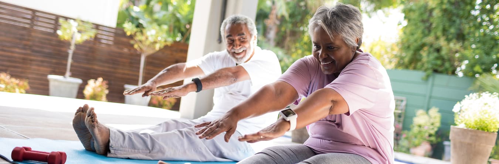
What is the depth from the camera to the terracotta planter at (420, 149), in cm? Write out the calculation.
Edges: (410, 149), (431, 149)
Actual size across the view: about 33.6 cm
Size in pixels = 431 - 410 = 21 px
Focal length: about 420 px
Depth = focal length * actual size / size in pixels = 420 * 33.6 / 21 = 672.0 cm
